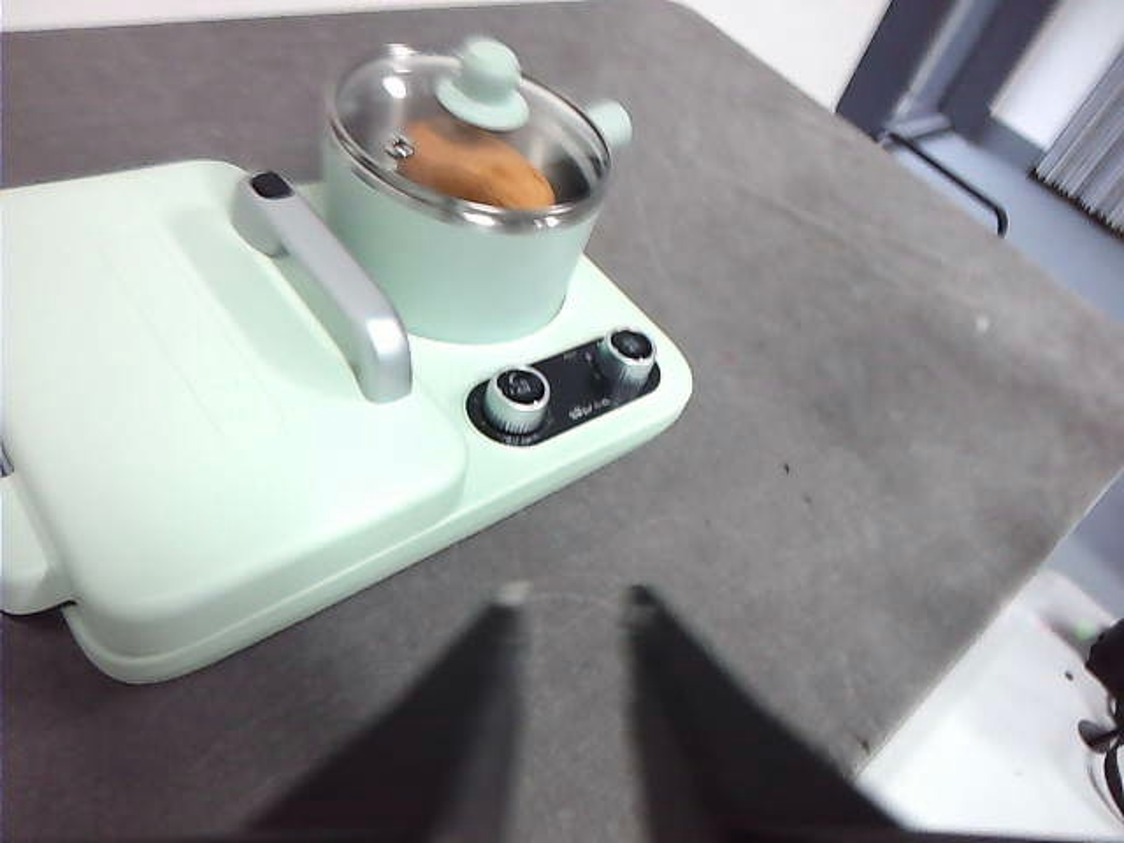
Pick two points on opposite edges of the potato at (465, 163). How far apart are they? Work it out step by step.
Real span ≈ 8.0 cm
Opposite edges: (413, 148), (554, 190)
Span in the image = sqrt((554 - 413)^2 + (190 - 148)^2) = 147 px
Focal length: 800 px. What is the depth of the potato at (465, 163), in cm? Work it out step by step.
Distance = focal length * real span / span in the image = 800 * 8.0 / 147 = 43.5 cm
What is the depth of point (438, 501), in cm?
35.5
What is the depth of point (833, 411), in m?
0.60
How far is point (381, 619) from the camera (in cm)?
39.7
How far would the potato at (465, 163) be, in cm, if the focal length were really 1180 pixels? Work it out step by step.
Distance = focal length * real span / span in the image = 1180 * 8.0 / 147 = 64.2 cm
